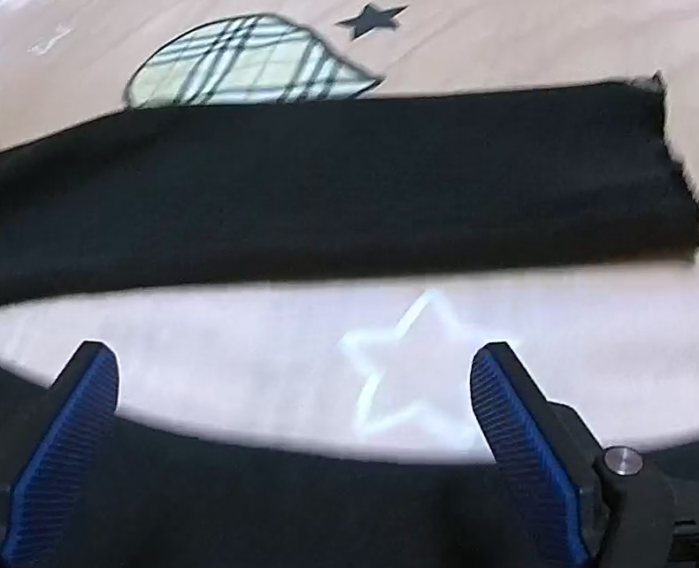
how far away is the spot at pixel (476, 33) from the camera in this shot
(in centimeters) around 29.6 centimeters
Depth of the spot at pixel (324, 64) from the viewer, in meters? around 0.309 meters
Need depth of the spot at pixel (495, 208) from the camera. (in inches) around 8.2 inches
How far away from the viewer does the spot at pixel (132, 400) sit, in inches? around 7.9 inches
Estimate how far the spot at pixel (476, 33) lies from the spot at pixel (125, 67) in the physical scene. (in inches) around 10.2 inches
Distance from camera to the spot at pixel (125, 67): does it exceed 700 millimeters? no
